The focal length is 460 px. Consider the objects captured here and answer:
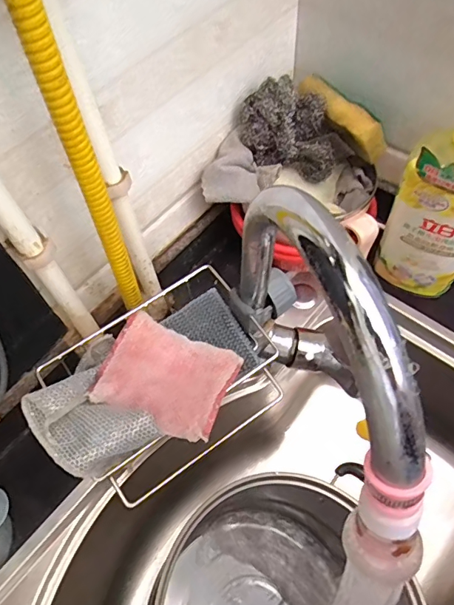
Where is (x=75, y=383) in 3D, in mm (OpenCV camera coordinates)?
(-122, 65, 369)

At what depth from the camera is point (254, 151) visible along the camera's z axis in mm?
534

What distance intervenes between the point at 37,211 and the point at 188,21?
0.212 metres

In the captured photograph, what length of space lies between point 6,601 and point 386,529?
1.313 ft

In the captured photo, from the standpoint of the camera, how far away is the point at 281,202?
9.38 inches

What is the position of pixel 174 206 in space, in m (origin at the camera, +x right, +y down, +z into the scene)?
(-0.062, -0.112, 0.538)

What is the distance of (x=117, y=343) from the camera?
15.37 inches

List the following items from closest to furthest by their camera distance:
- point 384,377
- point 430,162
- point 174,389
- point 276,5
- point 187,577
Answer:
1. point 384,377
2. point 174,389
3. point 430,162
4. point 276,5
5. point 187,577

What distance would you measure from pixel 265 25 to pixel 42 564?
0.598 metres

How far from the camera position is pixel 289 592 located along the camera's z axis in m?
0.557

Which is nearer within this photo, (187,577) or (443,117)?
(443,117)

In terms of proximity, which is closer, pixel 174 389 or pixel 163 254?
pixel 174 389

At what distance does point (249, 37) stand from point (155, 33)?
130 millimetres

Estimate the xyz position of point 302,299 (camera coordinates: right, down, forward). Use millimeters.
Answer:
(96, -3, 589)

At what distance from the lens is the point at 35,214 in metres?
0.386

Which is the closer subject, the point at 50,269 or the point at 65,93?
the point at 65,93

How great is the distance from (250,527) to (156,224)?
1.301 ft

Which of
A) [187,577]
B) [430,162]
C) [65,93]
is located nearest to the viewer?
[65,93]

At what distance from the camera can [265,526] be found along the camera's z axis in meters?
0.587

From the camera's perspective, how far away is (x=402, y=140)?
54.6 centimetres

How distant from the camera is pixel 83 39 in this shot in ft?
1.093

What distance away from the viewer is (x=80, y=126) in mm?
288

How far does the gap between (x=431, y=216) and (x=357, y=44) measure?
0.206 meters
